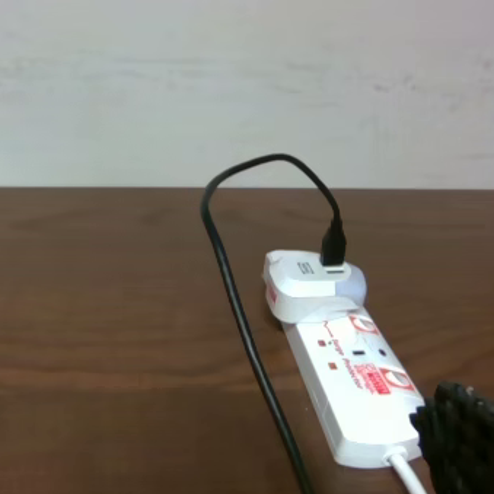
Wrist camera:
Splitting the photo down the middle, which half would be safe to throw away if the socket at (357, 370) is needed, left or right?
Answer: Left.
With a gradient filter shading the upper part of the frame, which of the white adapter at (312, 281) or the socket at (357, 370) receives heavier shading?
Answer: The white adapter.
